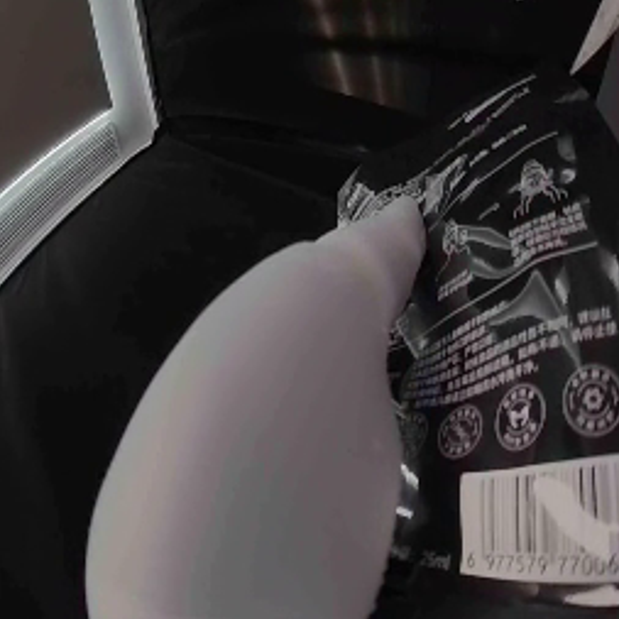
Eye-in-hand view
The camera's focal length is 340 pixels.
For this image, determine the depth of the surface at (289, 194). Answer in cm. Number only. 108.9
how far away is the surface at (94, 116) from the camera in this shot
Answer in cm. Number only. 114.5
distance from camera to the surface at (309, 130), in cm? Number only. 114.9
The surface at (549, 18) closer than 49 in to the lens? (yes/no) Yes
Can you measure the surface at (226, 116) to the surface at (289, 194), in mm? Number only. 462
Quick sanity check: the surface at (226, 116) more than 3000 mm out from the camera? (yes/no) No
